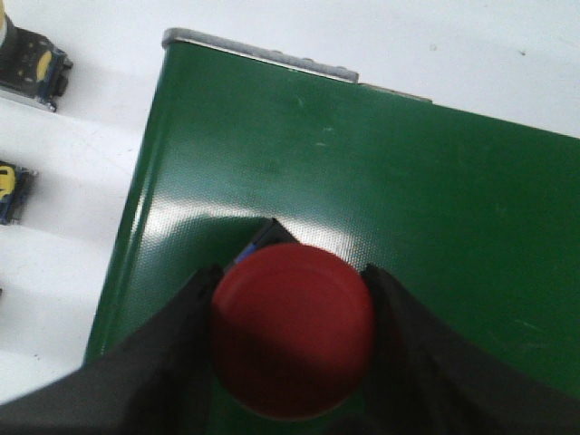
Question: If the arm swaps the places of the red button at pixel (292, 341) and the long green belt at pixel (381, 209), which way does the red button at pixel (292, 341) travel in the image, left or right?
Answer: Right.

Question: To carry something from the long green belt at pixel (381, 209) over to the red button at pixel (292, 341), which direction in the camera image does the arm travel, right or left?
Answer: Left.

Question: Assuming they are the same real size, which would fill less of this camera's frame, the long green belt at pixel (381, 209) or the red button at pixel (292, 341)?
Answer: The long green belt.

